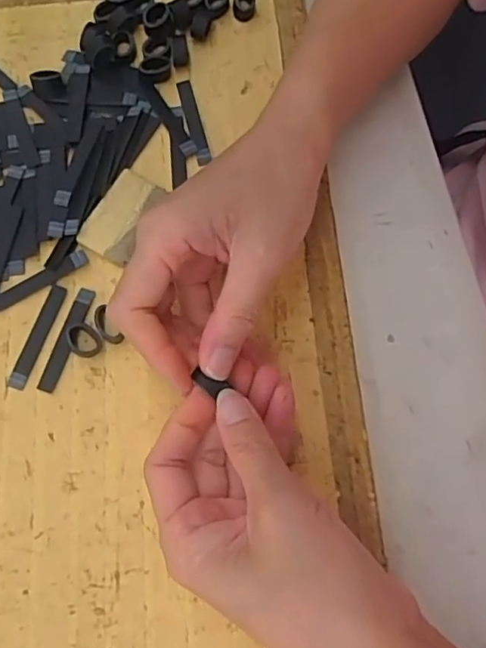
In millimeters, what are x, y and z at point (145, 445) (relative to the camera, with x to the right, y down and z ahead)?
(-51, 62, 282)

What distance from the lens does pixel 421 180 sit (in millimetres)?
353

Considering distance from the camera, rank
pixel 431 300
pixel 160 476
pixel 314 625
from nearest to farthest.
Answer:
pixel 314 625, pixel 160 476, pixel 431 300

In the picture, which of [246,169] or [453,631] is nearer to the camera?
[246,169]

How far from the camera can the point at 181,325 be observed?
0.914 feet

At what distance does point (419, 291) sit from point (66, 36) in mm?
278

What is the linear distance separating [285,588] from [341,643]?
0.024 meters

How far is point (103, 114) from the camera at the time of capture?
336 millimetres

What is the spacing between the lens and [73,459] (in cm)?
27.9

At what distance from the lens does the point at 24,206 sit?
314 millimetres

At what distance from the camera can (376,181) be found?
35.0 cm

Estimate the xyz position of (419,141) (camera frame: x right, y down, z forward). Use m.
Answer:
(0.109, -0.114, 0.358)

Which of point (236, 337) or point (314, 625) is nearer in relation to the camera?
point (314, 625)

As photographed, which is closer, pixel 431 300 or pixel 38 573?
pixel 38 573

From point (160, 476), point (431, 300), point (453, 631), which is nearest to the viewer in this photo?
point (160, 476)

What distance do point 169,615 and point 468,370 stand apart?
0.659 feet

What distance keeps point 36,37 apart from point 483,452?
0.367m

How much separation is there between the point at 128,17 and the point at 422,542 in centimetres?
35.0

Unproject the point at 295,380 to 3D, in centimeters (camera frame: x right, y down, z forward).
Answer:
(2.7, 3.0, 29.8)

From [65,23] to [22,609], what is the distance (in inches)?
13.81

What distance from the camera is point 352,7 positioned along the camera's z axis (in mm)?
301

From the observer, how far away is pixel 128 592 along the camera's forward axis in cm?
26.3

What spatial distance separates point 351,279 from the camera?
33.2 cm
